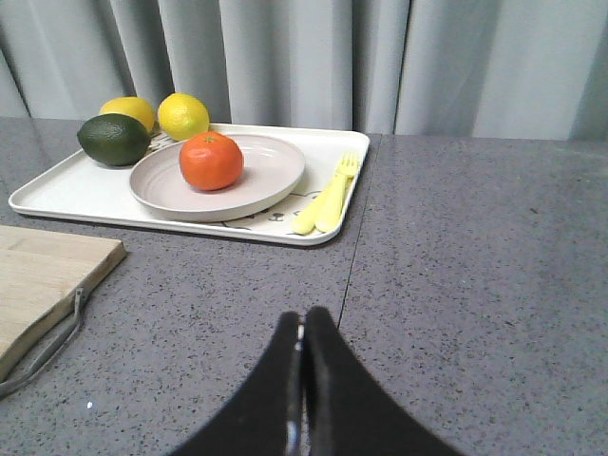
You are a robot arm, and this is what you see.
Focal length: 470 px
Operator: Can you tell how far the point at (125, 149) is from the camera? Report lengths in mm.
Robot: 583
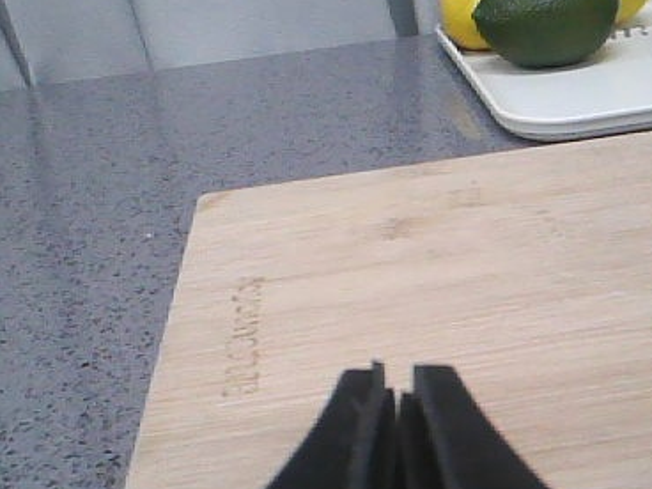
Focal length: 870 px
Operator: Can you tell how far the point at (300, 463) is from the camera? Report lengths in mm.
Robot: 93
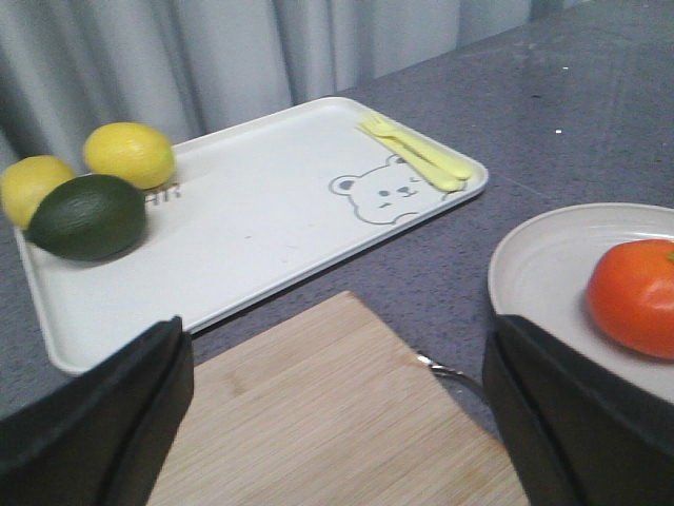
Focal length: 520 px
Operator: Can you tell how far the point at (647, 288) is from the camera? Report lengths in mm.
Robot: 284
